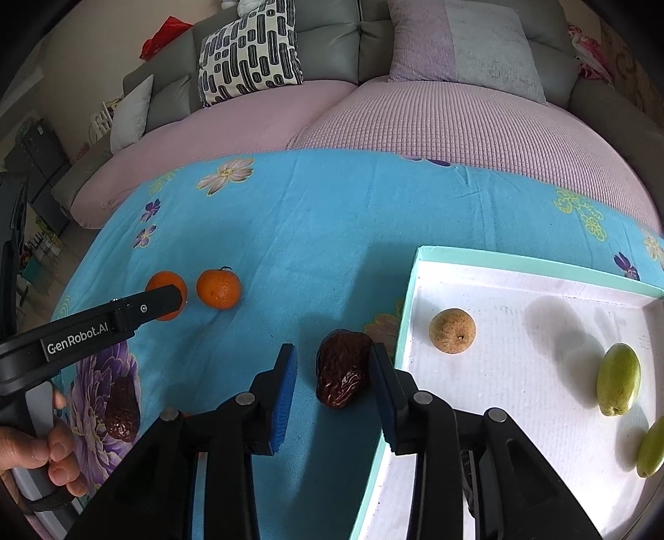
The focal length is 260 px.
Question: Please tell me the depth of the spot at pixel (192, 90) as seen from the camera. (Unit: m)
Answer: 0.769 m

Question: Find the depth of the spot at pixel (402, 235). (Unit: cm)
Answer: 18.9 cm

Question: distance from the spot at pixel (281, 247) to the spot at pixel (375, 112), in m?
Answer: 0.305 m

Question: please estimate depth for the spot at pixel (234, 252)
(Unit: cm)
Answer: 21.4 cm

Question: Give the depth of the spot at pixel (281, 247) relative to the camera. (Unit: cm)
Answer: 20.6 cm

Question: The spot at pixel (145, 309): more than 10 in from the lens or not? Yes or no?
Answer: no

